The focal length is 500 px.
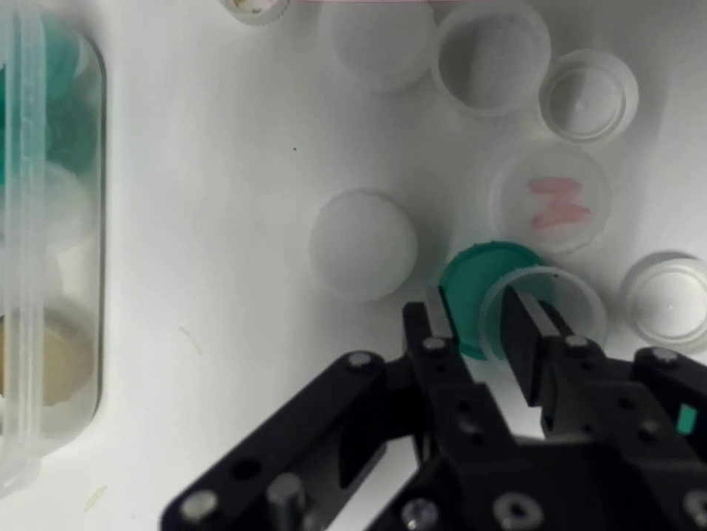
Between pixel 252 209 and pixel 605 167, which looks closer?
pixel 605 167

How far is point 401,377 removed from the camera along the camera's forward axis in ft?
0.40

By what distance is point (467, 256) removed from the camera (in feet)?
0.58

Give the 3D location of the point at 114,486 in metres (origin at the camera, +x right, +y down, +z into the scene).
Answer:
(-0.097, 0.090, 0.213)

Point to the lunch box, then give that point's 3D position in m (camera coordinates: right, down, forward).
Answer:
(23,243), at (-0.105, -0.007, 0.167)

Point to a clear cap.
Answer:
[582, 299]

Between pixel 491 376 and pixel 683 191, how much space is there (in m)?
0.09

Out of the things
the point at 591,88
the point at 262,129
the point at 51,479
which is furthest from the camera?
the point at 51,479

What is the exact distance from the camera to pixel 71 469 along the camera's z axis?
21.7 cm

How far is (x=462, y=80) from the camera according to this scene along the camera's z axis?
0.18 meters

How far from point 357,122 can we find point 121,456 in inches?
6.47

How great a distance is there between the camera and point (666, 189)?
0.554ft

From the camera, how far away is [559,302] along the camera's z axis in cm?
17.1

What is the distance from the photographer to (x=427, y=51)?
0.597ft

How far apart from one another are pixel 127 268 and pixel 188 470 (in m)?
0.09

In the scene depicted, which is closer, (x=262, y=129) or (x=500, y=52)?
(x=500, y=52)

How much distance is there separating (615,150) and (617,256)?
0.04 meters

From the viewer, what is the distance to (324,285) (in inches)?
7.58

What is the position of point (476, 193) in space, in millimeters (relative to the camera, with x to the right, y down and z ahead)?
(45, -26, 182)

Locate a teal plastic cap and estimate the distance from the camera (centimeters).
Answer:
(470, 270), 17.6 centimeters
